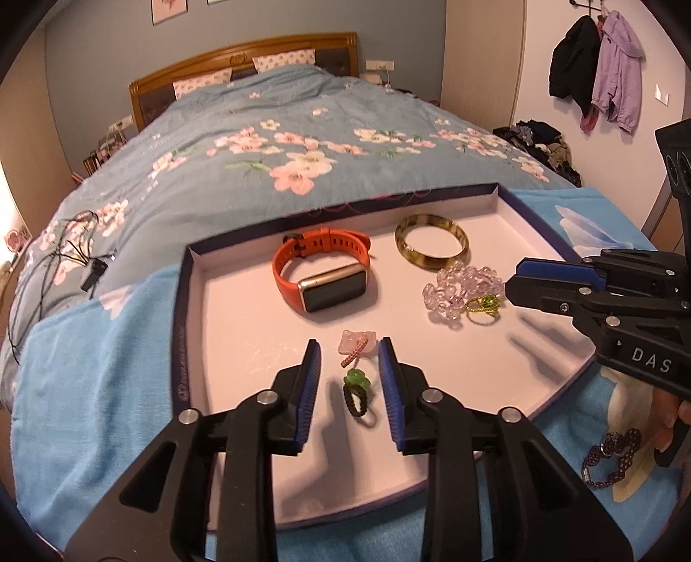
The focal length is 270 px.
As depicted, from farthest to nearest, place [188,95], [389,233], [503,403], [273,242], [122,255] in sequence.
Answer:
[188,95], [122,255], [389,233], [273,242], [503,403]

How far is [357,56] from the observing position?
152.6 centimetres

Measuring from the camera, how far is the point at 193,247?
17.4 centimetres

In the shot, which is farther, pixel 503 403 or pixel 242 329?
pixel 242 329

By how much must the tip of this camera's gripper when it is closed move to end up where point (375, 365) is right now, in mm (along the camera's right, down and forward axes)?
(15, 14, 13)

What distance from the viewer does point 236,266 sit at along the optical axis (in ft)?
0.629

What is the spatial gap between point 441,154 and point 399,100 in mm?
651

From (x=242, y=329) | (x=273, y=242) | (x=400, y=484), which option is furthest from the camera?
(x=273, y=242)

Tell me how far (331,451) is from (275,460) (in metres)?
0.029

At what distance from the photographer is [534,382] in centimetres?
12.8

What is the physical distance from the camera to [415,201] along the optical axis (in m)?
0.216

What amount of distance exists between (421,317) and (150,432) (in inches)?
7.35

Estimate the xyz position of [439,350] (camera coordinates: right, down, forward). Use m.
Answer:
(0.054, 0.043, 0.148)

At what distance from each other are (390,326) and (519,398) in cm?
9.5

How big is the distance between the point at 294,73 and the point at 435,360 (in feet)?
5.874

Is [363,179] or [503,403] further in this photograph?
[363,179]

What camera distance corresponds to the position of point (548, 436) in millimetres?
103

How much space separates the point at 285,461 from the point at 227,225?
1.035 ft

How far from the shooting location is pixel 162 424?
110 mm

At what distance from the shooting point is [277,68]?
1.296 meters

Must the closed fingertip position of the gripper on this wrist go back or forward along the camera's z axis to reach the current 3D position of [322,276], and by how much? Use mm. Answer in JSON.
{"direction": "forward", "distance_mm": 23}

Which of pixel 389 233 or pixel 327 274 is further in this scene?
pixel 389 233

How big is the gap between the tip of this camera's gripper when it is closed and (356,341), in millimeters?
18

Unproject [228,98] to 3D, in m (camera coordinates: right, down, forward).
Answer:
(-0.680, -1.018, 1.135)

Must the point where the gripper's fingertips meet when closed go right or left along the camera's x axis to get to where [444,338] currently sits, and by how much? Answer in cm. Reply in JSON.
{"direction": "right", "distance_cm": 5.9}

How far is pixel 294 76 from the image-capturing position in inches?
50.08

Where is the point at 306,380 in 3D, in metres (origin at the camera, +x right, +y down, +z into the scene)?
(-0.015, 0.037, 0.091)
